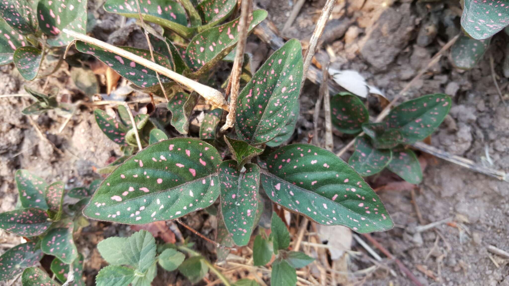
Question: depth check: the spot at (56,203) beyond the pale dry stick located at (158,68)? Return a boolean.
Answer: true

Question: depth check: the pink-speckled green leaf located at (159,184) beyond the spot at (137,105)? Return a boolean.
Answer: false

Question: depth check: the spot at (287,55) beyond the spot at (122,92)? Return a boolean.
Answer: false

Question: Checking: how far is the pink-speckled green leaf located at (159,184) from the pale dry stick located at (158,68)? Tell me briefly.
Answer: Straight line: 0.046 m.

Question: Give the 3D distance separating the spot at (56,203) and the spot at (287,55). Tell me briefly.
Answer: Close to 0.128 m.

